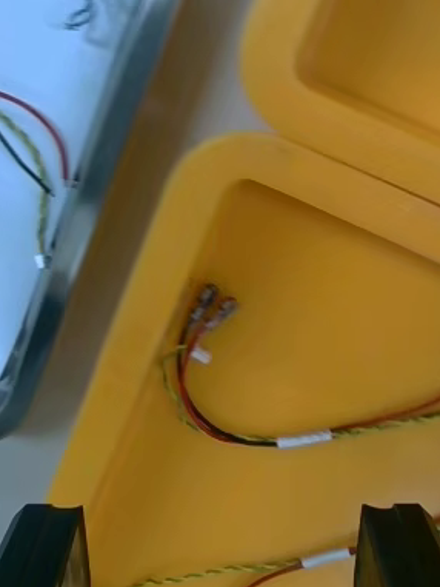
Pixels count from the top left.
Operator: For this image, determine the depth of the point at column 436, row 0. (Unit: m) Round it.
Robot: About 0.21 meters.
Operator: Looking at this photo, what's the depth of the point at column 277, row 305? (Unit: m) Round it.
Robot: 0.26 meters or so.
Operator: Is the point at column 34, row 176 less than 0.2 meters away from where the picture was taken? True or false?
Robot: false
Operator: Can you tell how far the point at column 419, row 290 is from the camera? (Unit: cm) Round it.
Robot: Looks like 25 centimeters.
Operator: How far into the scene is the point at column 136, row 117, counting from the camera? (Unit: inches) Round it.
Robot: 8 inches, roughly.
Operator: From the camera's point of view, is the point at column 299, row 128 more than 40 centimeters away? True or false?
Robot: false
